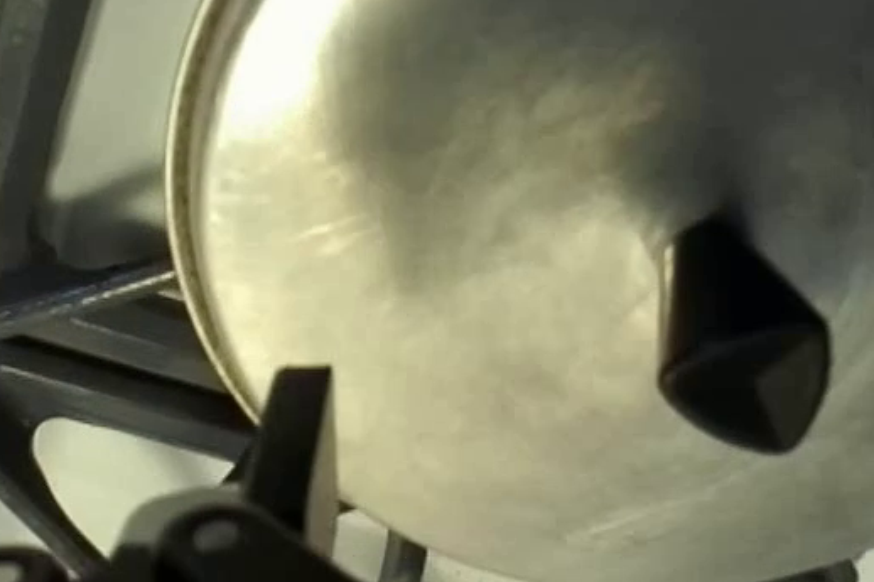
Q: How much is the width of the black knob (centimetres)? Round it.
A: 3
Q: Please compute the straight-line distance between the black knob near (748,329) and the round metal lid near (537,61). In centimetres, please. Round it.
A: 5
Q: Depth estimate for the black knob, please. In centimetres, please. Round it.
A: 16
